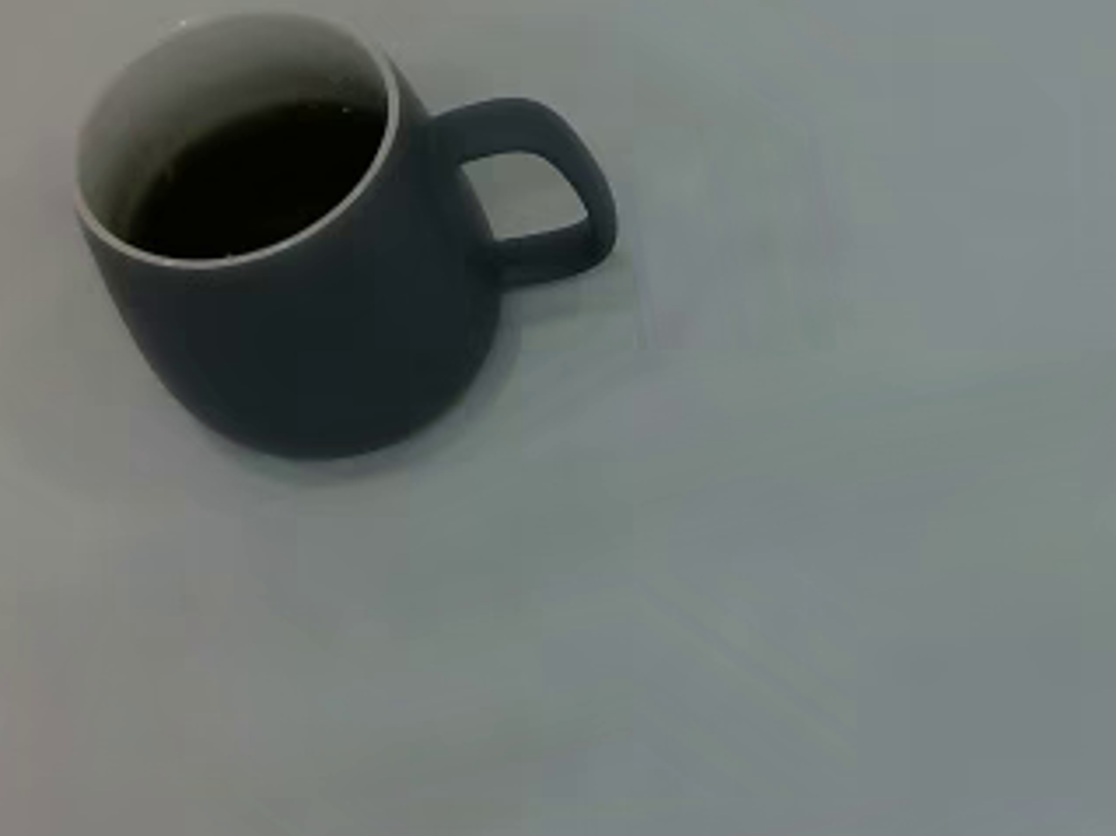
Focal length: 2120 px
object width the cup: 11.8 cm
the coffee at (264, 176) range from camera: 57.5 cm
the cup at (323, 341) / the coffee at (264, 176) distance: 8.0 cm
